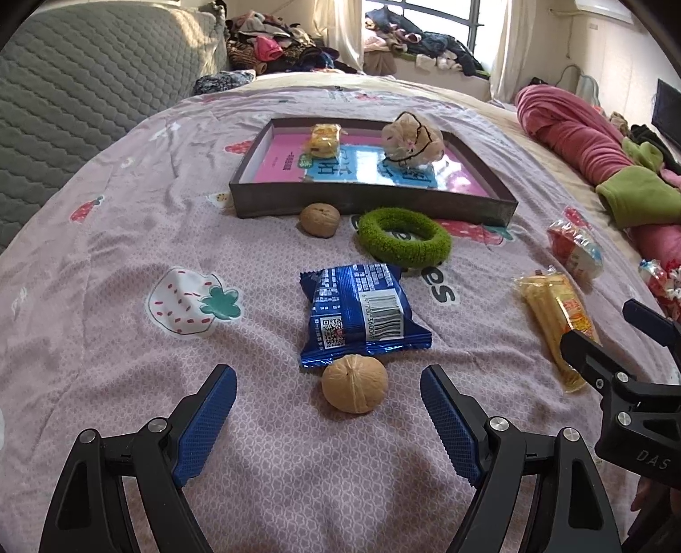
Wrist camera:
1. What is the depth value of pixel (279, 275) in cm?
approximately 19.2 cm
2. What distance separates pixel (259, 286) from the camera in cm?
approximately 18.2 cm
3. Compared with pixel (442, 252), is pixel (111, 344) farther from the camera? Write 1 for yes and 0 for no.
0
